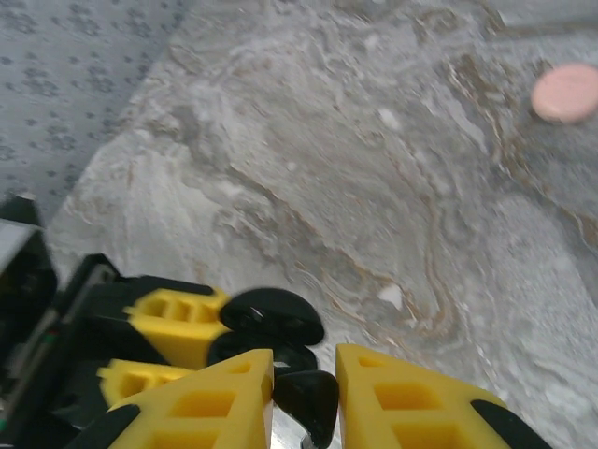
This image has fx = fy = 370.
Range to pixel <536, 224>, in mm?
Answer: 280 millimeters
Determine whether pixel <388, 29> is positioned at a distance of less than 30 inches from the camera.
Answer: yep
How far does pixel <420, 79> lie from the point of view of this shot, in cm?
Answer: 36.8 centimeters
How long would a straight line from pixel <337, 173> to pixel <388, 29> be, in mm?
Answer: 182 millimeters
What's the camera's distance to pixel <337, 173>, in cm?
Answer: 37.4 centimeters
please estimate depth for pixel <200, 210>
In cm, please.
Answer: 43.9 centimeters
